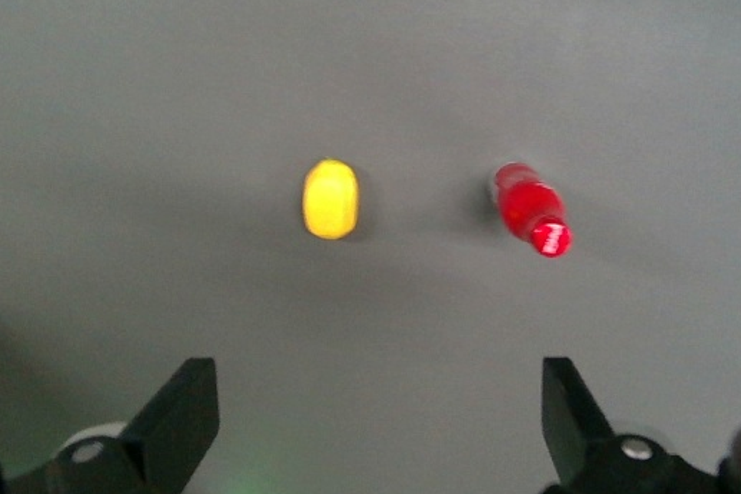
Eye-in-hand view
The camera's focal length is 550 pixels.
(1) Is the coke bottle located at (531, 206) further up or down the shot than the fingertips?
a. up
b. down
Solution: a
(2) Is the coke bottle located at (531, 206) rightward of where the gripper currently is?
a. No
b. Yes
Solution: b
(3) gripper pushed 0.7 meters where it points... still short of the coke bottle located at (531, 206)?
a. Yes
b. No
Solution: b
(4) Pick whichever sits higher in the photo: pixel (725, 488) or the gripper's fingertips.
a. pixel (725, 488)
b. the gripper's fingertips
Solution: b
